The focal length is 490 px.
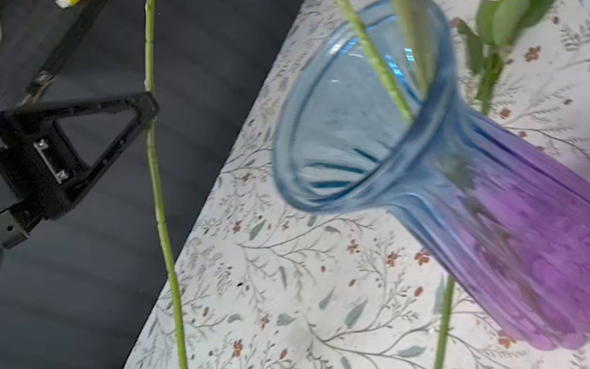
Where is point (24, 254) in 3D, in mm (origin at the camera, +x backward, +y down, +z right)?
(-756, 81, -348)

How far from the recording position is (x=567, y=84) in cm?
37.2

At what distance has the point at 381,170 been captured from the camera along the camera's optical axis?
0.173 m

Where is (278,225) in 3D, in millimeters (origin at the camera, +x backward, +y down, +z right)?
(-626, 44, -15)

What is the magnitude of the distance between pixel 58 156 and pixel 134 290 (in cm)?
53.1

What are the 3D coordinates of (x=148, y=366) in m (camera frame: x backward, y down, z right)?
(-0.723, 0.217, -0.180)

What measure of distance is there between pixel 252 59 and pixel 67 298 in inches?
17.27

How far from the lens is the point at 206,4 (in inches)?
32.84

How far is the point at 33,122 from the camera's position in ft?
1.085

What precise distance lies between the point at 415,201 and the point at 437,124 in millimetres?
45

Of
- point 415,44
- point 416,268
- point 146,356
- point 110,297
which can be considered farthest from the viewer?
point 110,297

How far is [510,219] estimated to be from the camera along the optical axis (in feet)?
0.729

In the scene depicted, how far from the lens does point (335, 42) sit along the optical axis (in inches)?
9.51

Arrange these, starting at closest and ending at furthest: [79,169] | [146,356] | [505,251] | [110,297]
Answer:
[505,251] → [79,169] → [146,356] → [110,297]

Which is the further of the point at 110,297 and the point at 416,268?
the point at 110,297

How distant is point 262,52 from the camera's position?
89.8 centimetres

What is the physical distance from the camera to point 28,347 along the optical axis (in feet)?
2.540

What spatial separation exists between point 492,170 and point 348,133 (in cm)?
7.3

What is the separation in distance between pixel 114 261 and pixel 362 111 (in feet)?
2.148

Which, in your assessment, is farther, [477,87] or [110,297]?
[110,297]

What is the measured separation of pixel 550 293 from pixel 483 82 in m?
0.249

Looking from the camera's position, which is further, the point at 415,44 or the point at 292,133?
the point at 292,133

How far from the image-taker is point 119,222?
81.1 centimetres
